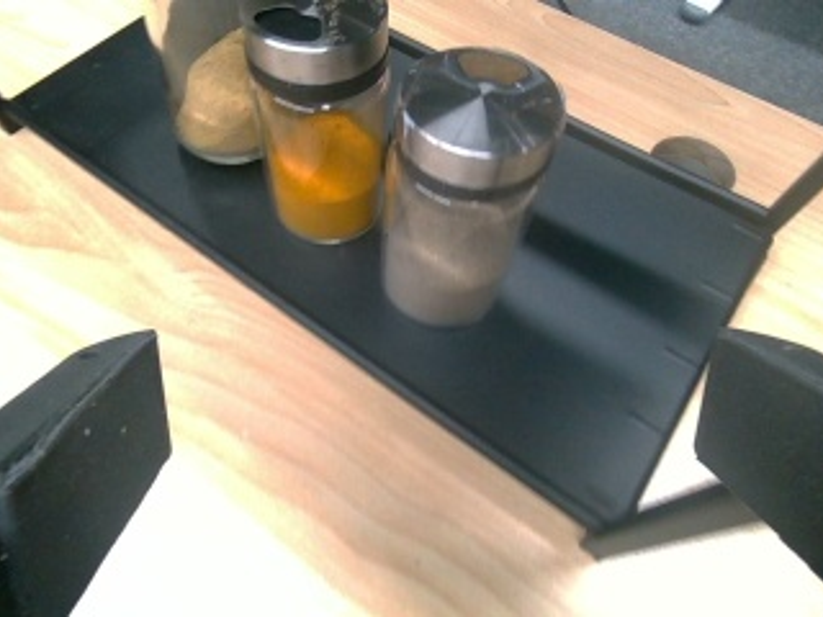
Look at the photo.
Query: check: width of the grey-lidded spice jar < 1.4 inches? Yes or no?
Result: No
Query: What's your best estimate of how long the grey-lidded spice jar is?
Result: About 4.8 inches
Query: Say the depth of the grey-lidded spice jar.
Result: About 8.1 inches
